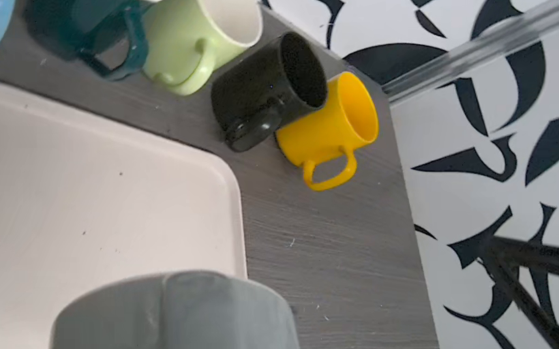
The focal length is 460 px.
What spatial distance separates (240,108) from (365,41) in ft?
1.354

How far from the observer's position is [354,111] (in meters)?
0.575

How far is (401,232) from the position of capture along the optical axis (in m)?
0.756

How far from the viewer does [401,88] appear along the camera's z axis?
92.2 cm

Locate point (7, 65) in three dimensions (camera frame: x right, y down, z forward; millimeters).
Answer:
(-208, -78, 318)

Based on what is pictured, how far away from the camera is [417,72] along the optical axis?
904mm

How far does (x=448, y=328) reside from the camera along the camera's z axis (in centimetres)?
80.4

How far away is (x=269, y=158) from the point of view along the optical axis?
547 millimetres

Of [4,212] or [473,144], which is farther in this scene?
[473,144]

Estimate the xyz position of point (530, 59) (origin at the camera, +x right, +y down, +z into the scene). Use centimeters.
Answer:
(39.4, -17.4, 81.3)

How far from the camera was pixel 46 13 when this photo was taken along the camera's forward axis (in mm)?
309

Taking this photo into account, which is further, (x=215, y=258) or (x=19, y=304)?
(x=215, y=258)

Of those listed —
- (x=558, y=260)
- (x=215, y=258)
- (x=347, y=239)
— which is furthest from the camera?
(x=347, y=239)

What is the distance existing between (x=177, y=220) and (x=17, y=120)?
158 mm

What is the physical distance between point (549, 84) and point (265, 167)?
514 millimetres

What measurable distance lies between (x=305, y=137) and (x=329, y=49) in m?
0.318

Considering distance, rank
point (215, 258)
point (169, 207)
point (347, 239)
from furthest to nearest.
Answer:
point (347, 239), point (215, 258), point (169, 207)

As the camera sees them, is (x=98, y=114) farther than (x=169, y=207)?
No

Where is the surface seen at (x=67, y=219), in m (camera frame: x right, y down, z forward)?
(-0.159, 0.031, 0.320)

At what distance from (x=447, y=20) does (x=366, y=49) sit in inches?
5.05

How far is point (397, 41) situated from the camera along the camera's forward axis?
2.703 ft

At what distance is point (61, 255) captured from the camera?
309mm
